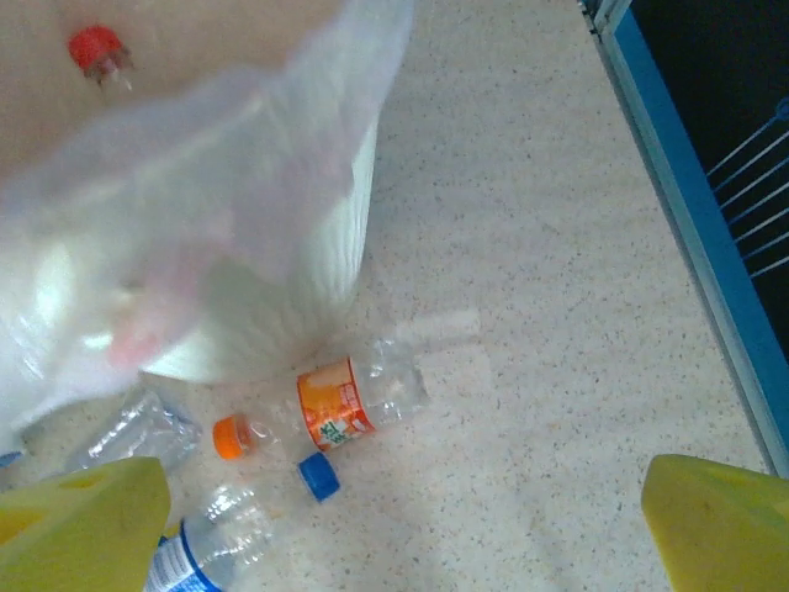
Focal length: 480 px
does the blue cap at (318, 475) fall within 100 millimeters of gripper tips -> no
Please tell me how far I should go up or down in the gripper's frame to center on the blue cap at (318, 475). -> down: 177 millimeters
